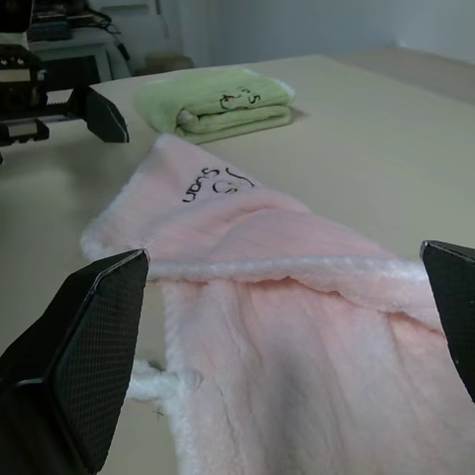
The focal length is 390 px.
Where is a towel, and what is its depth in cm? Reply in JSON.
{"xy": [204, 104], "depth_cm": 40.7}
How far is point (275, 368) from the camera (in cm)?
18.5
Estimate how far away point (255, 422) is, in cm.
16.5
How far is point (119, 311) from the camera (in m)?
0.08
